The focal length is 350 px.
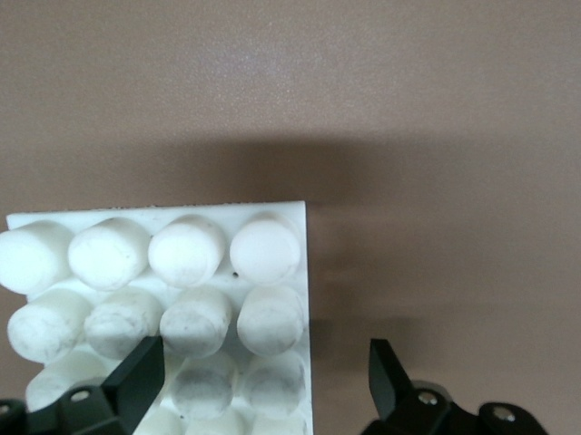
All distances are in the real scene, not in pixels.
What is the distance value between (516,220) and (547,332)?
2.29 inches

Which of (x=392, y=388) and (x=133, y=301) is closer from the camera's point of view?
(x=392, y=388)

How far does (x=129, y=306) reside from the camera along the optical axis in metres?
0.142

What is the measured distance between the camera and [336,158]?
146 mm

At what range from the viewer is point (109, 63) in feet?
0.454

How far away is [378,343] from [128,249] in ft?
0.345

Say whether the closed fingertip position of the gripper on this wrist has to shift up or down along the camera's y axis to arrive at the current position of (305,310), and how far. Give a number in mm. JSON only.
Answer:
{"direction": "up", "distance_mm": 20}

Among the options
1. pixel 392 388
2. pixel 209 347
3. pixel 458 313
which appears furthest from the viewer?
pixel 458 313

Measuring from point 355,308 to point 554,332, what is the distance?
0.095 metres

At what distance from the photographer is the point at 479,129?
14.3 centimetres

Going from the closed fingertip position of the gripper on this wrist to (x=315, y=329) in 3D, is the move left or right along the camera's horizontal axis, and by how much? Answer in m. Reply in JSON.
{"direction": "right", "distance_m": 0.021}

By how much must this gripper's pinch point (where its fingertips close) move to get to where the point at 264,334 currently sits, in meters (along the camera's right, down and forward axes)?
(0.000, -0.014, -0.026)

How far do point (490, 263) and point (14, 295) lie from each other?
0.717 ft

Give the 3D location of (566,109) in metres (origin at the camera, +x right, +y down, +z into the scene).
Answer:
(0.111, -0.045, 0.141)

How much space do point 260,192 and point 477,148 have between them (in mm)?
92

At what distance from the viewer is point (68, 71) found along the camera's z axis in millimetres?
139

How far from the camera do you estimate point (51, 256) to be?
0.452 feet

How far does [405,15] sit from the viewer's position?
134 millimetres

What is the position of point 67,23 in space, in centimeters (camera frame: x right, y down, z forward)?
(-8.8, -7.6, 13.5)

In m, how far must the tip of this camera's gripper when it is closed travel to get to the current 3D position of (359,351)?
0.042

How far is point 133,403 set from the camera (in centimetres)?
12.2

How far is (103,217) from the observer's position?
0.486 feet

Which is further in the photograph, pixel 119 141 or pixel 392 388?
pixel 119 141

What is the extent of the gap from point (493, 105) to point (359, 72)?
0.185 feet

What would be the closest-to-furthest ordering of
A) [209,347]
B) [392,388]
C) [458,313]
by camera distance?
1. [392,388]
2. [209,347]
3. [458,313]

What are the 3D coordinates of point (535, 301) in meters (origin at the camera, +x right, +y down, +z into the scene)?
(0.111, 0.038, 0.160)
